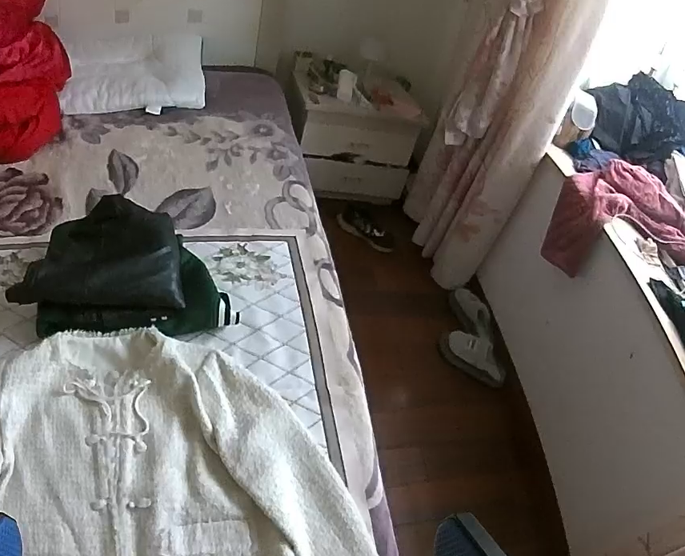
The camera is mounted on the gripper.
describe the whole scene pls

A bedroom with a floral-patterned bed on the left, where a cream jacket is laid out flat near a small pile of dark folded clothes. A white nightstand with clutter on top sits by the far end of the bed, next to a long pale curtain. Shoes are on the wooden floor, and more clothes are heaped on the windowsill at right.

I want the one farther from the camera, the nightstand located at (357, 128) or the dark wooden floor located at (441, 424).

the nightstand

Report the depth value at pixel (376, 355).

2.6 meters

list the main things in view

bed, pillow, clothes, nightstand, curtain, shoes, windowsill

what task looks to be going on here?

Looks like clothes are being folded and stacked on the bed.

